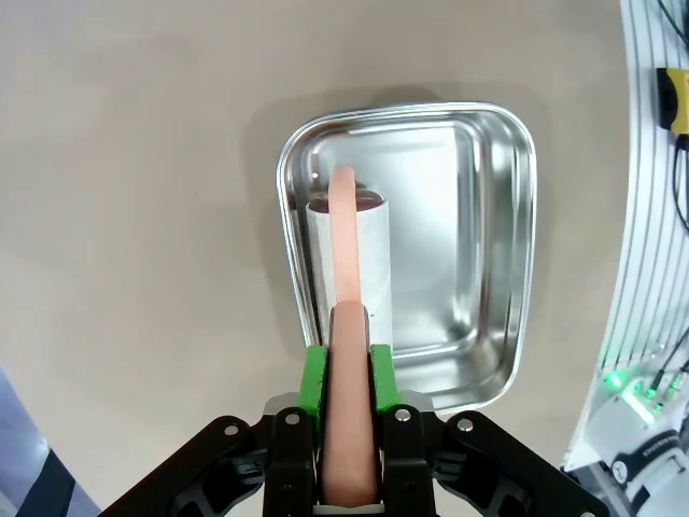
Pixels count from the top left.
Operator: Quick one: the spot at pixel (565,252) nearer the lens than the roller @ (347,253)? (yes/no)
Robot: no
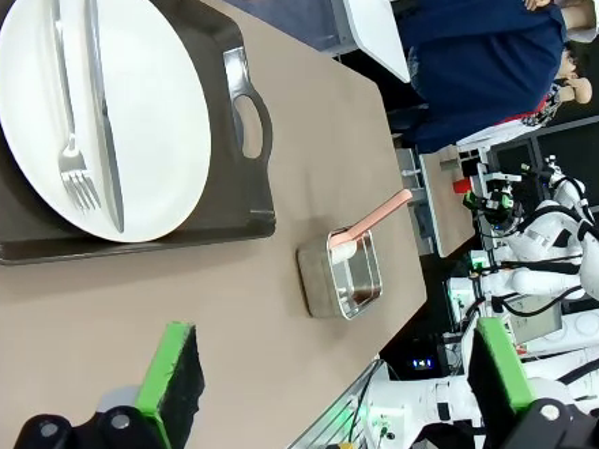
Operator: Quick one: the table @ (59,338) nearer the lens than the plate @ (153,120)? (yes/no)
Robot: yes
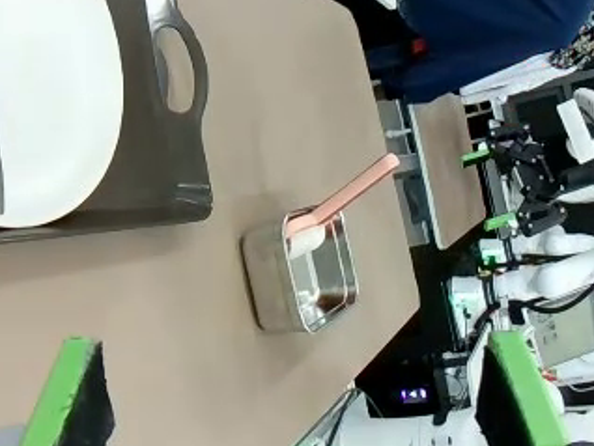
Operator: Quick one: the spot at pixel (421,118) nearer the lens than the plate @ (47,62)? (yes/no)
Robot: no
